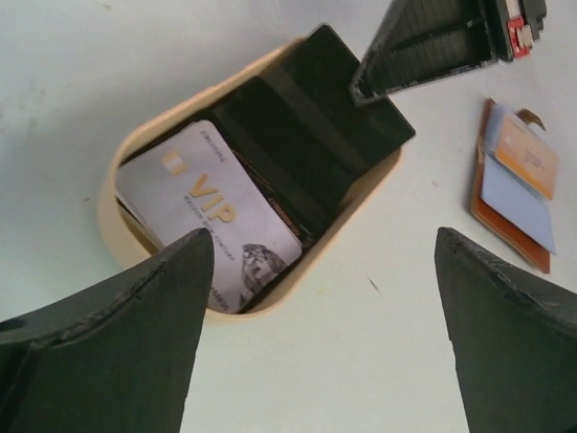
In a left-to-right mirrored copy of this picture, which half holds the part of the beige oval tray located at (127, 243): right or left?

right

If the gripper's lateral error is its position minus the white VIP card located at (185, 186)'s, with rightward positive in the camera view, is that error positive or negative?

positive

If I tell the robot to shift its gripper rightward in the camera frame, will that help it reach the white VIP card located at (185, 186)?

no

